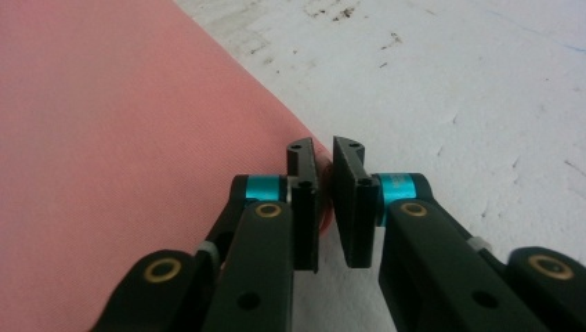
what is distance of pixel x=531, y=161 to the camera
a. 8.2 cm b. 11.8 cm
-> b. 11.8 cm
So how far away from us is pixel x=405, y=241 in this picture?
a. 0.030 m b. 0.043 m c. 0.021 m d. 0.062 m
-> d. 0.062 m
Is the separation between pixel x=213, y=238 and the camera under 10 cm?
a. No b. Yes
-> b. Yes
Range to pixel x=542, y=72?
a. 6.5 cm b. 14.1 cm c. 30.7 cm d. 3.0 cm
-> b. 14.1 cm
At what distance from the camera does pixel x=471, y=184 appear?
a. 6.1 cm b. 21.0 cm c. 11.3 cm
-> c. 11.3 cm
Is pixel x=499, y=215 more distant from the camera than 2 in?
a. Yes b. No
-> a. Yes
